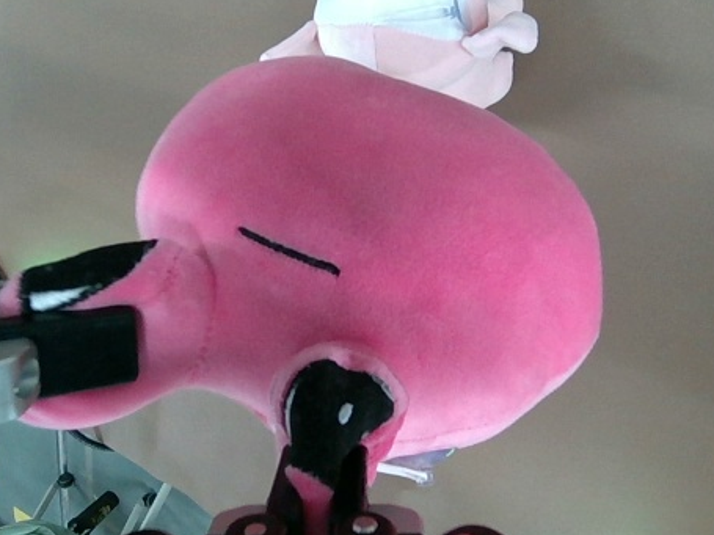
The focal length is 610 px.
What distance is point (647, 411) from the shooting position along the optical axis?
0.538 meters

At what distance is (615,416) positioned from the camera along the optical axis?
0.553 metres

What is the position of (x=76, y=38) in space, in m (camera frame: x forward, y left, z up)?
(0.652, 0.304, 0.248)

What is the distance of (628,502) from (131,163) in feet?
2.077

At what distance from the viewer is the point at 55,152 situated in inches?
29.02

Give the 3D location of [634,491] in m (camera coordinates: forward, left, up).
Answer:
(0.576, -0.265, -0.214)

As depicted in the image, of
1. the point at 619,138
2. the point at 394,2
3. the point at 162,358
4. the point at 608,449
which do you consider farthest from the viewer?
the point at 608,449

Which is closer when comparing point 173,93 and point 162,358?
point 162,358

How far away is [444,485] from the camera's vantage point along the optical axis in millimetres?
679

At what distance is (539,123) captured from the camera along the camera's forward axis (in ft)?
1.577

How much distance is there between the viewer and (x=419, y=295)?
0.194m

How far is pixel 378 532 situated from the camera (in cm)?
11.5

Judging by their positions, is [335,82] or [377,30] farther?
[377,30]

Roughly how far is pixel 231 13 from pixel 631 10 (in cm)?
34.4

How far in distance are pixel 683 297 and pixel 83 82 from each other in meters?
0.641

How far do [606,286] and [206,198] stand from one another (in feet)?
1.365

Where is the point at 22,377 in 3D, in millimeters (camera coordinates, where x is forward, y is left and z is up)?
(146, 80, -26)

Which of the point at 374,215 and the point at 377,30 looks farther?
the point at 377,30

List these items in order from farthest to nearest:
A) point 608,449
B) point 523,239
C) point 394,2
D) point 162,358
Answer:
1. point 608,449
2. point 394,2
3. point 523,239
4. point 162,358

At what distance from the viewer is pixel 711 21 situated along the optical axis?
40.4cm

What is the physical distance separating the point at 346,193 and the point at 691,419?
1.530 ft

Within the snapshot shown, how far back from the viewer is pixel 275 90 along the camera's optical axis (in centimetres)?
21.3

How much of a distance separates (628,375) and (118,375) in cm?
47.8
